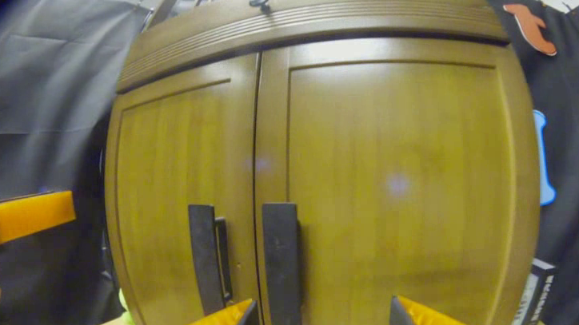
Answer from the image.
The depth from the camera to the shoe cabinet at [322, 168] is 23 cm.
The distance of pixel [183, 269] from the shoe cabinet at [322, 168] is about 22 cm.
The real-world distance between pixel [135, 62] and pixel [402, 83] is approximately 39 cm.
